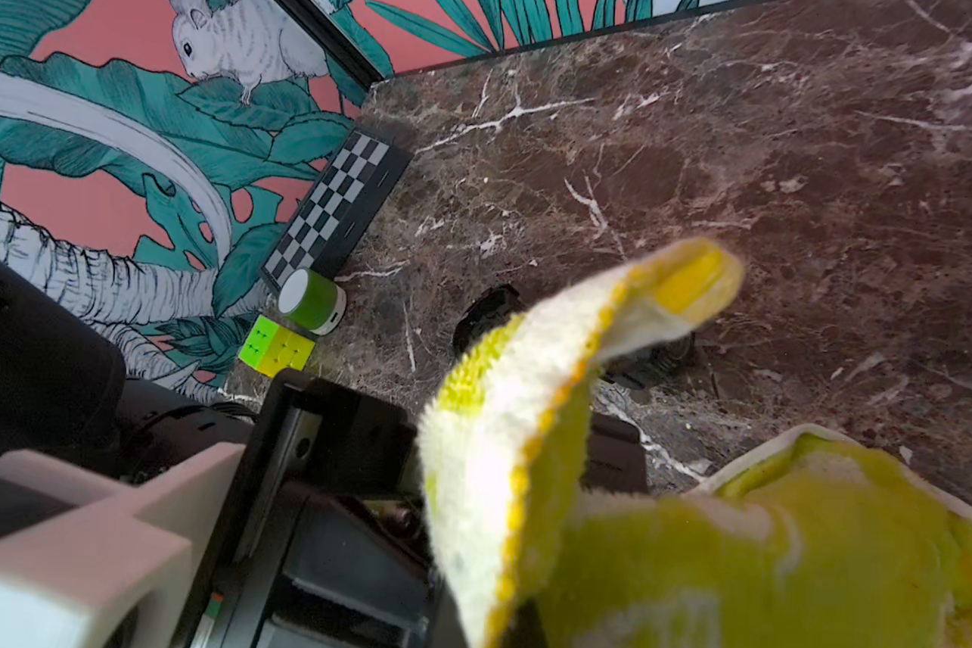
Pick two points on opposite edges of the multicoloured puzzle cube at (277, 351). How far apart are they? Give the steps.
True size ~ 7.3 cm
Edges: (248, 335), (304, 366)
Apparent size = sqrt((304 - 248)**2 + (366 - 335)**2) = 64 px
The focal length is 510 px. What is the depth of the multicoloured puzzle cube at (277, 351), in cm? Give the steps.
Distance from the camera = focal length * true size / apparent size = 510 * 7.3 / 64 = 58.2 cm
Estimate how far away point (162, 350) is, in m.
0.71
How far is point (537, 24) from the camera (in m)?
0.61
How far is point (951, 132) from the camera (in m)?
0.31
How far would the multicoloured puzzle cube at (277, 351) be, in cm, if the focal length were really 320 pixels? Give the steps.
Distance from the camera = focal length * true size / apparent size = 320 * 7.3 / 64 = 36.5 cm
